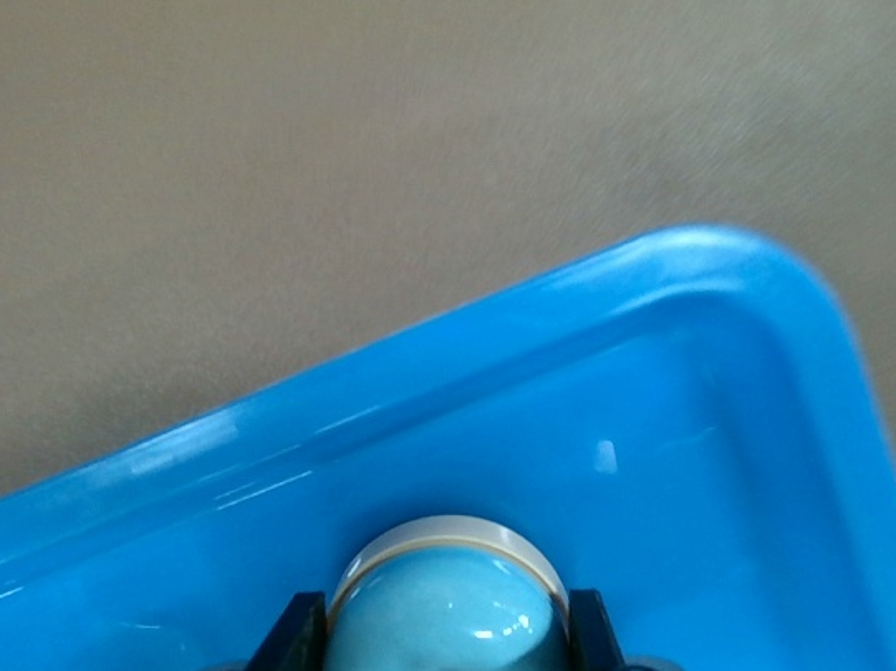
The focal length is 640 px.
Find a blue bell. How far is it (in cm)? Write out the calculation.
Position in the image: (448, 640)
Edge pixels: (327, 647), (568, 647)
Size in the image = 568 − 327 = 241 px
True size ≈ 5.2 cm
Distance from the camera = focal length × true size / size in the image = 640 × 5.2 / 241 = 13.8 cm
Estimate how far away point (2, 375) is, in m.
0.17
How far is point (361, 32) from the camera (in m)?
0.15
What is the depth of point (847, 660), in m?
0.16
